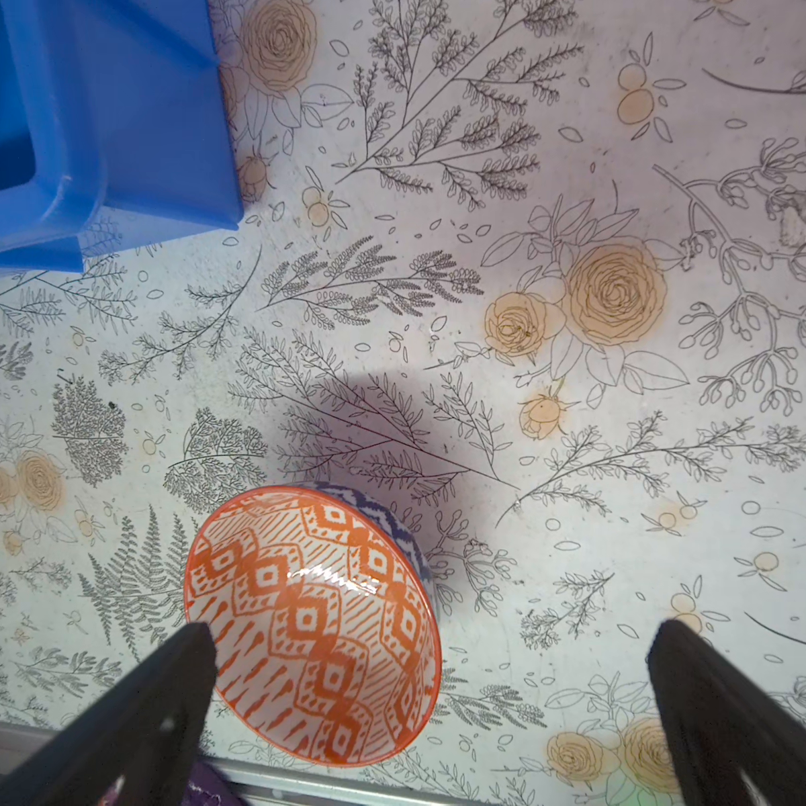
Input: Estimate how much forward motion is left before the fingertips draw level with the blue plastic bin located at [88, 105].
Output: 3.7in
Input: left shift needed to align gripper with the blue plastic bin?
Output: yes
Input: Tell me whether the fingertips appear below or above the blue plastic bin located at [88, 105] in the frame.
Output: below
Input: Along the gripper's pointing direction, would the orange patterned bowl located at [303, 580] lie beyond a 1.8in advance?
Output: yes
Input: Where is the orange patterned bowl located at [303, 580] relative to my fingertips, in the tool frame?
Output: left 2.6in, down 3.9in, forward 4.2in
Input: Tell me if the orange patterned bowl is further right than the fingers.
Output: no
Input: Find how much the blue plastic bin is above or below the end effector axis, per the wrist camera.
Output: up 3.9in
